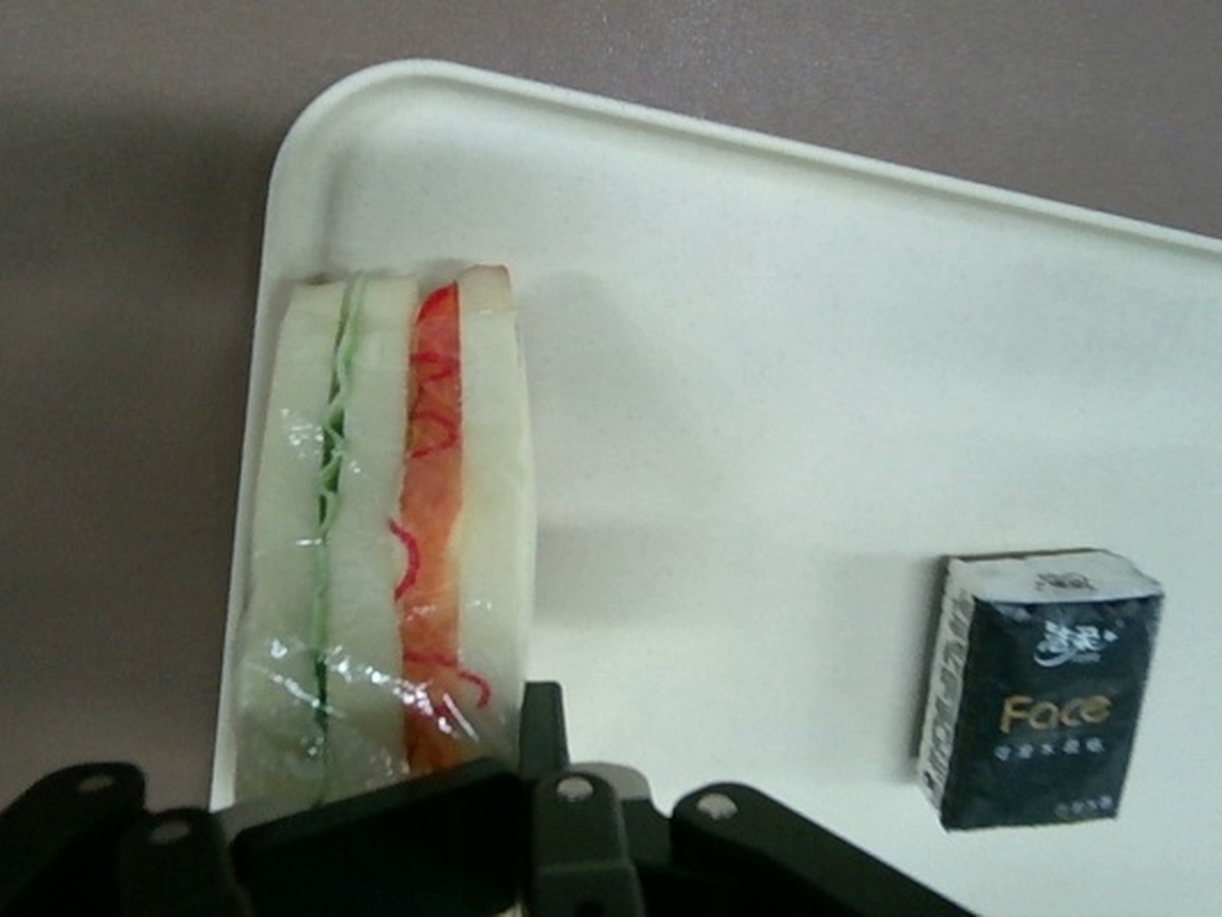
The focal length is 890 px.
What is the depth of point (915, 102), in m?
0.226
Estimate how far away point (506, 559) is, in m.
0.158
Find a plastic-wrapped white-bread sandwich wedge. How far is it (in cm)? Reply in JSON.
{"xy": [384, 518], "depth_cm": 15.9}
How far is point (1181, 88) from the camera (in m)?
0.237
